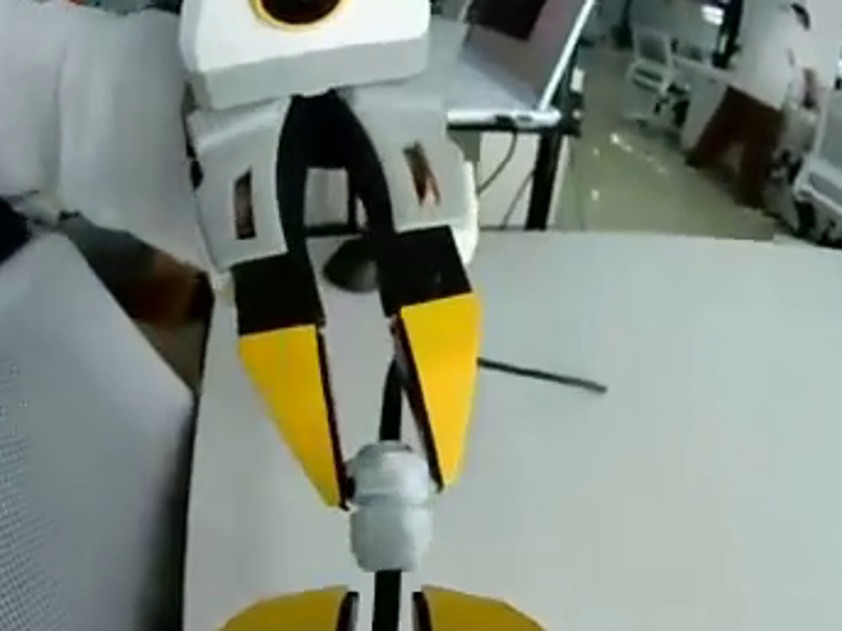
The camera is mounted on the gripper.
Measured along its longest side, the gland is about 0.031 meters.
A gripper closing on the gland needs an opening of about 0.020 meters.
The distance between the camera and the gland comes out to 0.119 meters.
